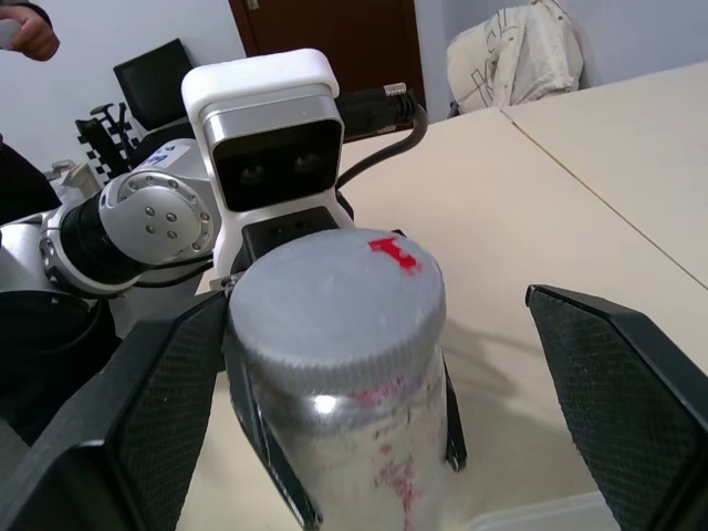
Along the camera's viewing axis, the grey lid at <335, 311> is 8.8 cm out.
Of the point at <287, 382> and the point at <269, 247>, the camera is closer to the point at <287, 382>.
Between the point at <142, 166> and the point at <240, 251>, the more distant from the lens is the point at <142, 166>.
From where the picture was taken, the point at <202, 368> is about 8.0 cm away.
The point at <208, 315> sits 8.5 cm from the camera.
The z-distance from the camera to the point at <398, 247> is 10.3 cm.
Measured in 3D, the distance from the point at <142, 166> to the grey lid at <335, 311> is 18.9 cm.
The point at <398, 247> and the point at <287, 382> sit about 4.1 cm from each other.
